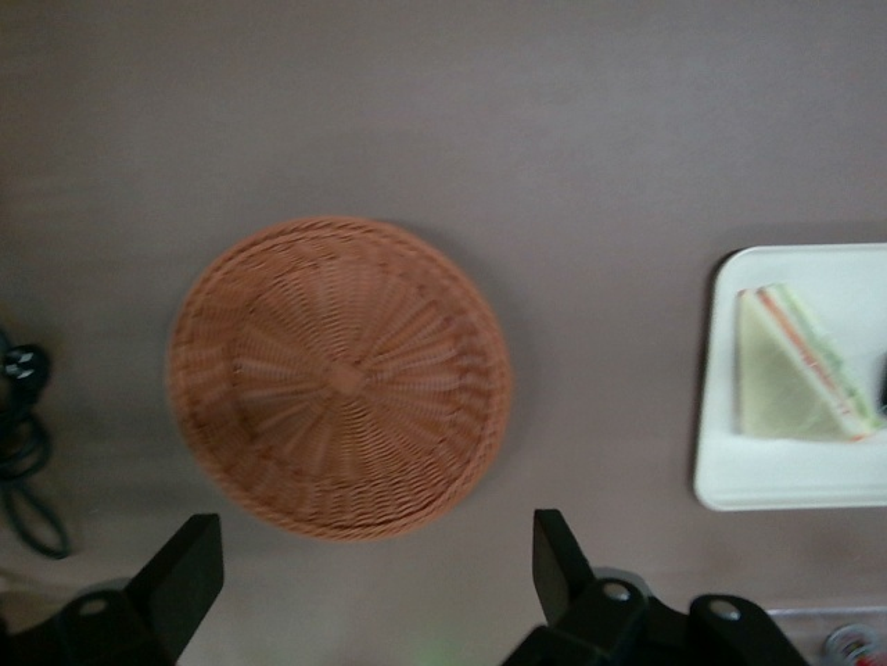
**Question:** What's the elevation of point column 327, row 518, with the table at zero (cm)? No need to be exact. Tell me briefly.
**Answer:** It's 5 cm up.

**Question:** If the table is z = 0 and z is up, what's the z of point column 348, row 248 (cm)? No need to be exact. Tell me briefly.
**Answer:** Its height is 3 cm.

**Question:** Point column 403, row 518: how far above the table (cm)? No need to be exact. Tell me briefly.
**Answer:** Its height is 5 cm.

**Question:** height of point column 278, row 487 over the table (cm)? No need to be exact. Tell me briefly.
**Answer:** It's 4 cm up.

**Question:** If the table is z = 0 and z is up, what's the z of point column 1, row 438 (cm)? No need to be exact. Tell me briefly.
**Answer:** Its height is 2 cm.

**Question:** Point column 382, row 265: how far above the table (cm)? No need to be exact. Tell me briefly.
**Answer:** Its height is 2 cm.

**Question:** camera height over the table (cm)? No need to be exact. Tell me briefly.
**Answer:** The camera is at 49 cm.

